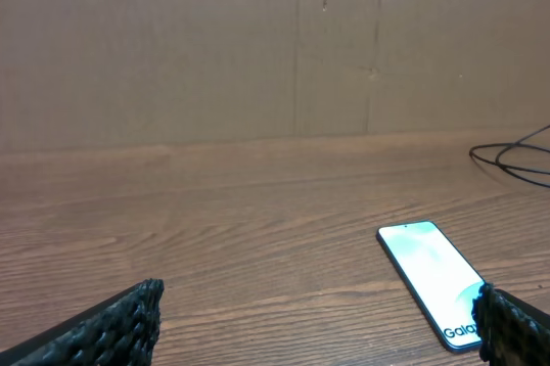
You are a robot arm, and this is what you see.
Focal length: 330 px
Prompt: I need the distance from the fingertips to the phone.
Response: ~0.265m

